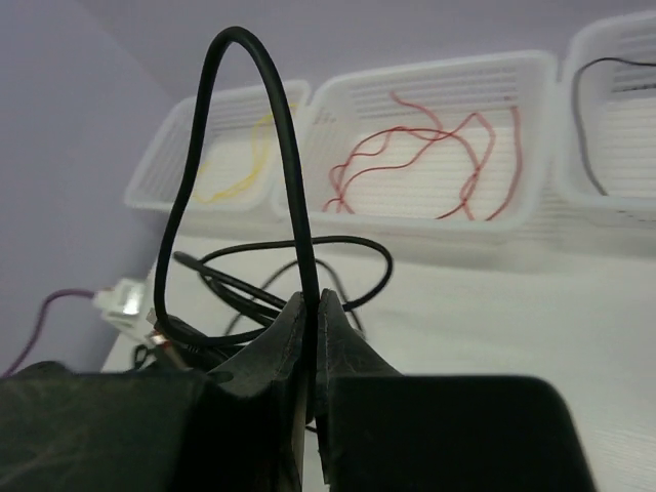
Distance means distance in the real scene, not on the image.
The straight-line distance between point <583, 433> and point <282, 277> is 431 mm.
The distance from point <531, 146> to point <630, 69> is 142 mm.
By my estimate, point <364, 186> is 652 mm from the camera.
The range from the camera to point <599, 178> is 494 mm.
